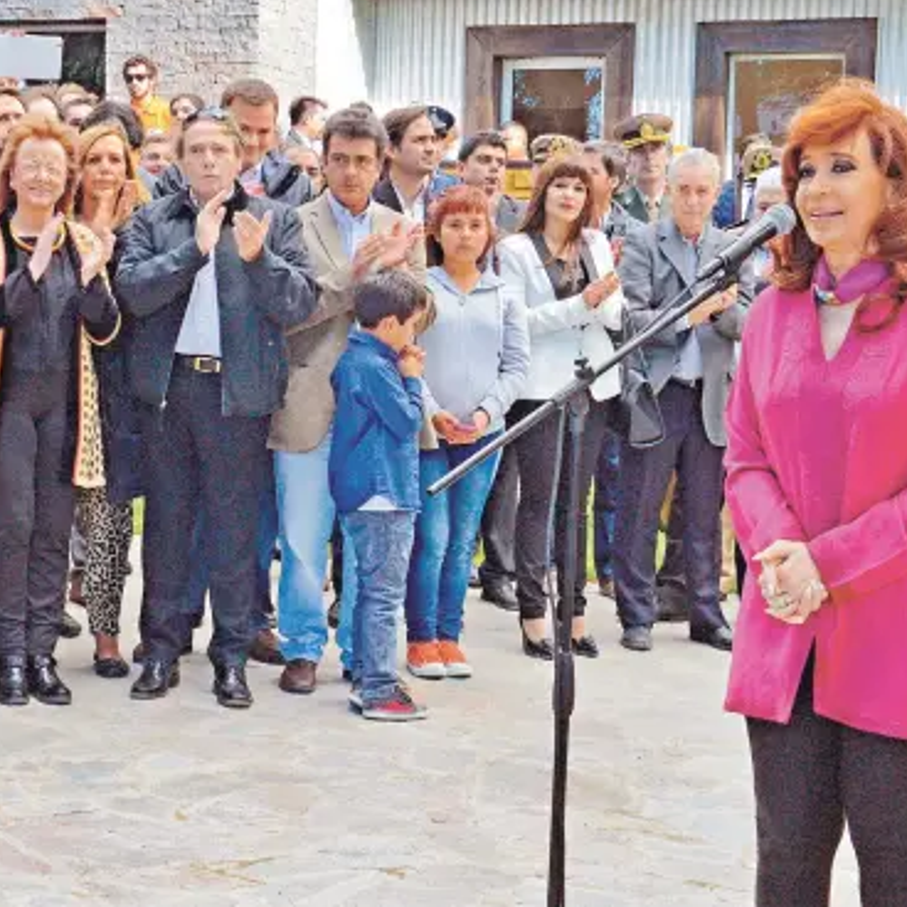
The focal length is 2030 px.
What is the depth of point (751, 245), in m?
3.94
